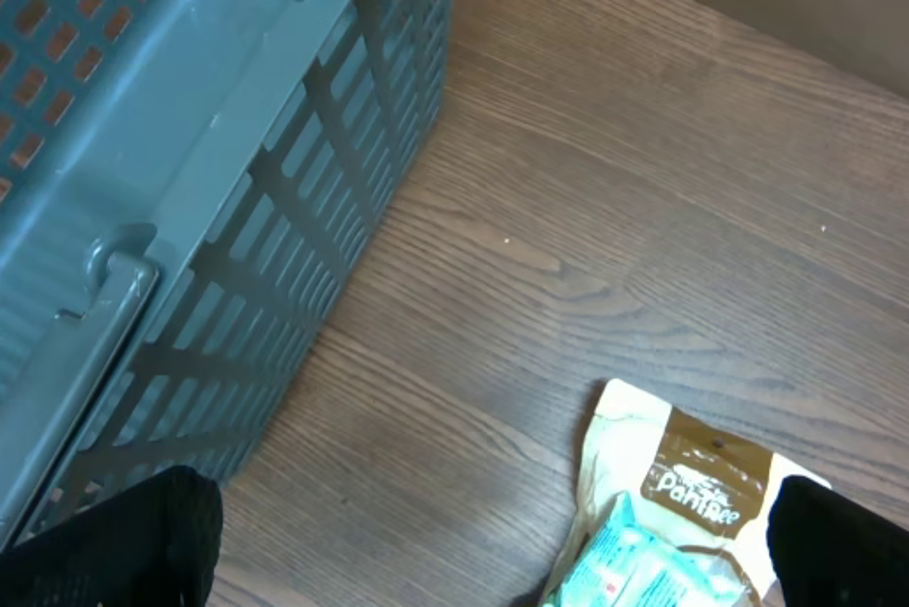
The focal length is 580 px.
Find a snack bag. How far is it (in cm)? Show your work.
Position in the image: (681, 482)
Endpoints: (577, 497), (770, 587)
Apparent span = sqrt((770 - 577)**2 + (587 - 497)**2) = 213 px
Physical span ~ 12.8 cm
Distance = focal length * physical span / apparent span = 580 * 12.8 / 213 = 34.9 cm
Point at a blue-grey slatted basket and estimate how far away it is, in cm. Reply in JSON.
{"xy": [177, 122], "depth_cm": 42.0}
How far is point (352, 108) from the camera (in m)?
0.24
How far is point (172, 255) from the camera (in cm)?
16.4
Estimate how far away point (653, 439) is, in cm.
35.9
